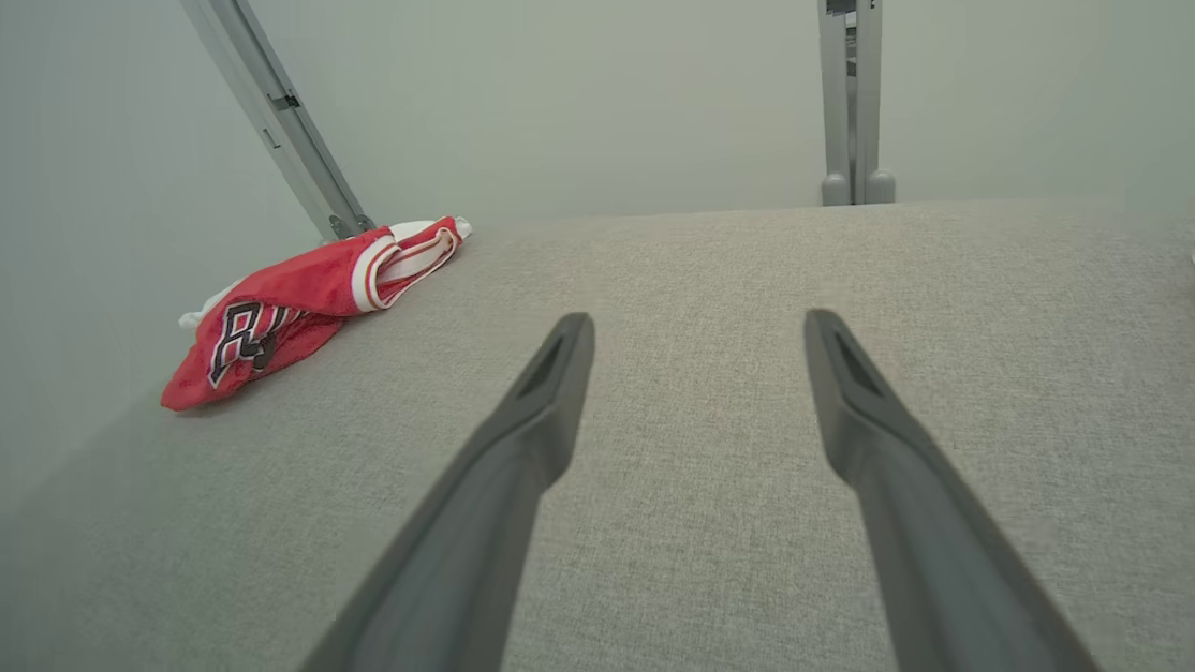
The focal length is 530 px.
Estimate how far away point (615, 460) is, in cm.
27.9
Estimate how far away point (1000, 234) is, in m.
0.38
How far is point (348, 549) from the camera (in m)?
0.27
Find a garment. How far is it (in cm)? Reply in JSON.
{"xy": [271, 319], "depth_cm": 40.2}
